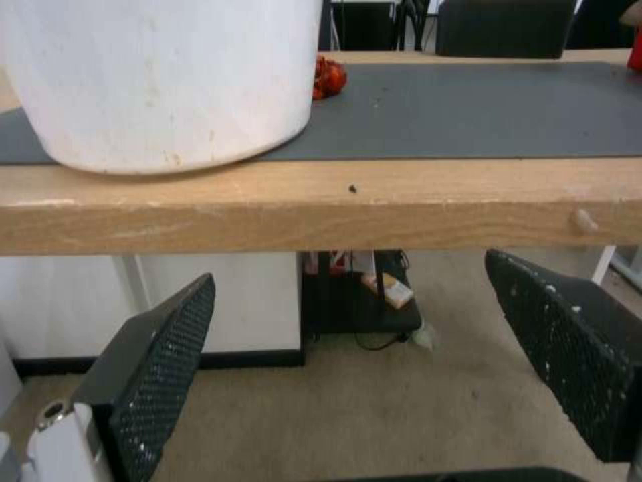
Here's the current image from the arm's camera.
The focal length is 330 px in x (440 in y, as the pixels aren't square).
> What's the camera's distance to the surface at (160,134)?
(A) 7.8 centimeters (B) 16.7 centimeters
B
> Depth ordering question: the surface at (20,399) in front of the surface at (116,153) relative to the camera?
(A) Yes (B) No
B
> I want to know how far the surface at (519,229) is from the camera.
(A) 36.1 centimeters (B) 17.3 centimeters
B
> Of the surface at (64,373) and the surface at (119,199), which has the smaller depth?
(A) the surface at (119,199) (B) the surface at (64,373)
A
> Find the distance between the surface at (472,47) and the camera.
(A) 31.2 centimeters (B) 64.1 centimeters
B
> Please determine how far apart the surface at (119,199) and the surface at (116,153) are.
2.0 centimeters
